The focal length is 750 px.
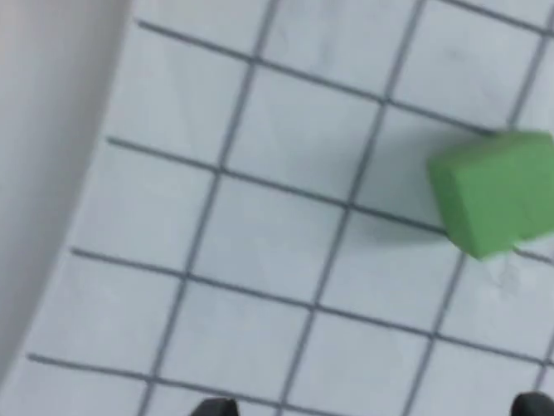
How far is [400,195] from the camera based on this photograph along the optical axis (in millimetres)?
276

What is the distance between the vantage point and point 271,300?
0.28 m

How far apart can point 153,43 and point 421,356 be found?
150 millimetres

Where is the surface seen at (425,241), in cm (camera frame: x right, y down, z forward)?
(5.6, 1.2, 27.9)

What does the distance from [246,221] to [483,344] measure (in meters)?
0.10

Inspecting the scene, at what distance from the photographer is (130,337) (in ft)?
0.90

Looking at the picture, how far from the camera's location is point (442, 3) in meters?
0.27

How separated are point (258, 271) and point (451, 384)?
89 mm

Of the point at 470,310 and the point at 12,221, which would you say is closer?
the point at 12,221

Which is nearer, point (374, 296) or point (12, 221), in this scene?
point (12, 221)

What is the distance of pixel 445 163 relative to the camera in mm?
252

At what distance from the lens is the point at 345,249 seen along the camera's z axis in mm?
277

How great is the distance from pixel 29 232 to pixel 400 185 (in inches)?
5.08

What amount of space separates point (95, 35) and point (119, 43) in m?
0.01

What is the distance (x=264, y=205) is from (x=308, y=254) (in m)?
0.02

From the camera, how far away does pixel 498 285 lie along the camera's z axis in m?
0.28

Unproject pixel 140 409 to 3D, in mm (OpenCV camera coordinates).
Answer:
(-50, 74, 277)

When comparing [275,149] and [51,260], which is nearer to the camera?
[51,260]

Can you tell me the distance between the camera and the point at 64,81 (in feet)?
0.83

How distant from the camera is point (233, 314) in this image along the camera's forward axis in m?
0.28

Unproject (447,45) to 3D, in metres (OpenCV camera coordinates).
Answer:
(0.061, -0.058, 0.271)
